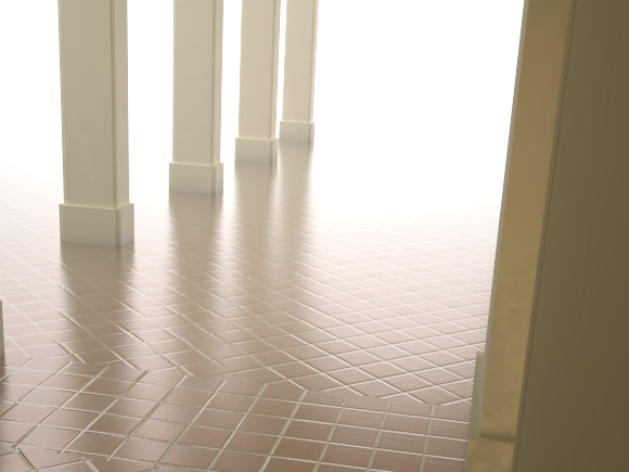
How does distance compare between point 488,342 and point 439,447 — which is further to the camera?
point 439,447

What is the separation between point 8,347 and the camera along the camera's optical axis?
23.8 ft

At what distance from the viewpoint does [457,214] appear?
13838 mm

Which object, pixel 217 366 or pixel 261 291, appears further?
pixel 261 291

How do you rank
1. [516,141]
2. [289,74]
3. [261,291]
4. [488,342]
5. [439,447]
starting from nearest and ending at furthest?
[516,141], [488,342], [439,447], [261,291], [289,74]

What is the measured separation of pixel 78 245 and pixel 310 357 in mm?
4353

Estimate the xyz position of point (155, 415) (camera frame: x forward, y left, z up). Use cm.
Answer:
(611, 104, -117)

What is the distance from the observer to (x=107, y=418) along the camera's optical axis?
6016 mm

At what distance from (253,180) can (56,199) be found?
365cm

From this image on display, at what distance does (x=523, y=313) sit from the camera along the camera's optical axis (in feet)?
15.9

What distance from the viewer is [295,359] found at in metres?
7.32

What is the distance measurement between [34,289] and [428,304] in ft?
12.3

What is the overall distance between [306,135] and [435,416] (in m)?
15.9

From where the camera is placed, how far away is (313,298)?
9050 mm

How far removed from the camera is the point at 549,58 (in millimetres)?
4601

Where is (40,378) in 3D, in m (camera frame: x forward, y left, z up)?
(6.65, 1.95, -1.01)

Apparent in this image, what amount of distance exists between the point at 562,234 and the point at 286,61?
68.2ft

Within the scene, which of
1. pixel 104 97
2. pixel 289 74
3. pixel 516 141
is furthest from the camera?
pixel 289 74

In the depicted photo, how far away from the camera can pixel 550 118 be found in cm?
465

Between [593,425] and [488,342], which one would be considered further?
[488,342]

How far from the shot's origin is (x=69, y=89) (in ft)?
34.7

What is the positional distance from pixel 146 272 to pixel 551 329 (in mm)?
8706

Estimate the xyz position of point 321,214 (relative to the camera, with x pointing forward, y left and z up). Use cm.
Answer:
(1333, -10, 29)
